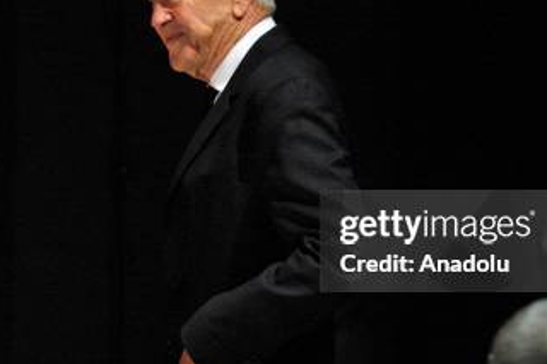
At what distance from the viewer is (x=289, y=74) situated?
626cm

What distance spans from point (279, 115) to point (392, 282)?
8.51 ft

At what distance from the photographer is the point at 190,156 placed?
641cm

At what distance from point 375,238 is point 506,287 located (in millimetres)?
846

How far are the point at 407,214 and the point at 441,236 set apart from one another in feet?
0.38

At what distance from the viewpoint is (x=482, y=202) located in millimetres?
8934

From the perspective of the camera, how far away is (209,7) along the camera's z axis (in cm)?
659

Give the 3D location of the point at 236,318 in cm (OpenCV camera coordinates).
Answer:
(-7, 26, 600)

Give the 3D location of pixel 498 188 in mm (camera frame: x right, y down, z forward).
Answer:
(630, 19, 8942)

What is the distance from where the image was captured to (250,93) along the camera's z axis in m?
6.30

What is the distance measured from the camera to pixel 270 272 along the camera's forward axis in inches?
237

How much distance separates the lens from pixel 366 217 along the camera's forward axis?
7.66 metres

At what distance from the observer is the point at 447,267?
29.2 ft

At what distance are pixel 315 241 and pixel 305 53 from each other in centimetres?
59

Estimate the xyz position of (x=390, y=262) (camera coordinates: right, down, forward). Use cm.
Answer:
(31, 22, 858)

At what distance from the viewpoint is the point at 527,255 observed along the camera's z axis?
29.4 ft
